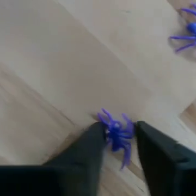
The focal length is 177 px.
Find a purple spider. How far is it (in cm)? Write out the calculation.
Location: (116, 133)
Opposite edges: (106, 140), (133, 130)
Apparent size = √((133 - 106)² + (140 - 130)²) = 29 px
Physical size ≈ 1.5 cm
Depth = focal length · physical size / apparent size = 177 · 1.5 / 29 = 9.2 cm
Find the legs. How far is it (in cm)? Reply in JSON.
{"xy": [109, 118], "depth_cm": 9.1}
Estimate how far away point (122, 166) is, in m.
0.10
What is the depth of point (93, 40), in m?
0.08
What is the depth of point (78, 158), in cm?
6.1
